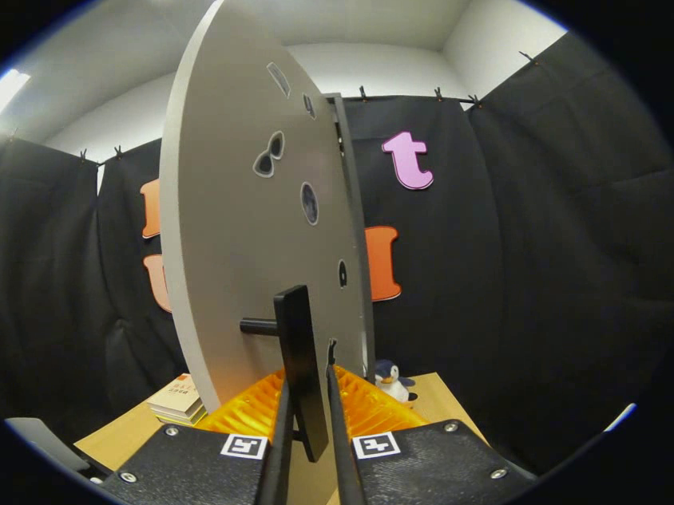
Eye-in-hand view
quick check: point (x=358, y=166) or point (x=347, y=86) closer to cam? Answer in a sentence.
In this photo, of point (x=358, y=166) and point (x=347, y=86), the one closer to the camera is point (x=358, y=166).
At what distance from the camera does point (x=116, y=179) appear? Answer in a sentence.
In camera coordinates, point (x=116, y=179) has a depth of 920 mm.
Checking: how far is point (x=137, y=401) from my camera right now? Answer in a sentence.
Measured from the camera, point (x=137, y=401) is 728 mm away.
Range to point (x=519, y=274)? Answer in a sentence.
Point (x=519, y=274) is at a depth of 836 mm.
